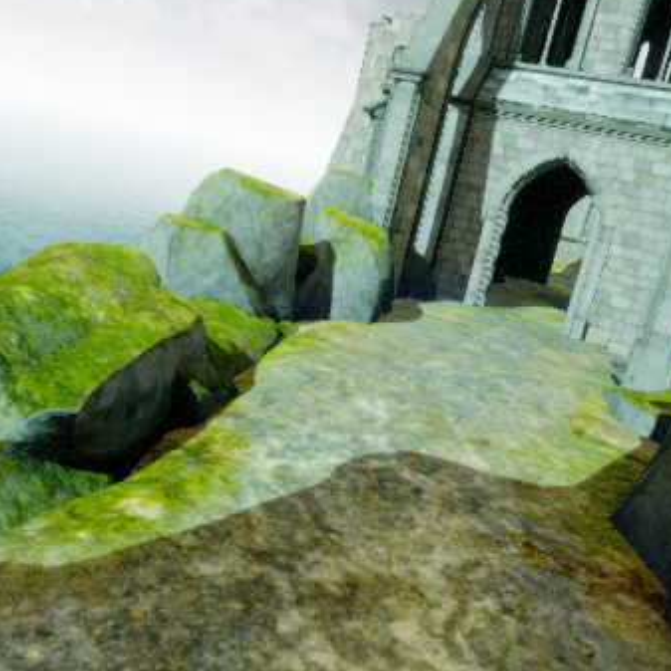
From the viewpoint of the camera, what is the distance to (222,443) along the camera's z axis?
24.3 feet

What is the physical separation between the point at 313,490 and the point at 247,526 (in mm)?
1014

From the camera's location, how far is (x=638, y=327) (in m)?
17.1

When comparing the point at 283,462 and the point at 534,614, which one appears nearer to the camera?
the point at 534,614

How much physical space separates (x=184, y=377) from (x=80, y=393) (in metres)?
1.77

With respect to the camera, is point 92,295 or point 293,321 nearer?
point 92,295

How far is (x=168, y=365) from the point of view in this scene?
7541 millimetres

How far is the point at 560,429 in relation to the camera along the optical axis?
1016 centimetres

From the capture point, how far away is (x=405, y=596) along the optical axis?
5382mm

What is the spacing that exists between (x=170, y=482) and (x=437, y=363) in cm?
689

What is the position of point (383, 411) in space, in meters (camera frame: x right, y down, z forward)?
(0.69, 1.06, 9.22)

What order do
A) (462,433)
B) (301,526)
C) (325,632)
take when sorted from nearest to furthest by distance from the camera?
(325,632)
(301,526)
(462,433)

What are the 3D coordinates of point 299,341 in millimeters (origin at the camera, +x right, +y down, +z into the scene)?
(-647, 78, 11691)

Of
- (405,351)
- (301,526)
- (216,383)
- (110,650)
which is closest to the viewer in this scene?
(110,650)

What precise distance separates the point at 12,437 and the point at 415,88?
1227 cm

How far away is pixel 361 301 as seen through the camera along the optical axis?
13.9 metres

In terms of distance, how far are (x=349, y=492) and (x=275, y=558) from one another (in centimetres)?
148

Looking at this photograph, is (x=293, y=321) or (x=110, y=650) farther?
(x=293, y=321)

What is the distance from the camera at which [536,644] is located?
5.18m

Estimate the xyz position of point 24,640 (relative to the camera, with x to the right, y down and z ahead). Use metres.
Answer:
(-1.91, 1.86, 4.11)

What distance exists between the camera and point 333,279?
13769mm

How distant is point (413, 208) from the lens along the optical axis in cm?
1673

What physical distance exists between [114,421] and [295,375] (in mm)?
3641
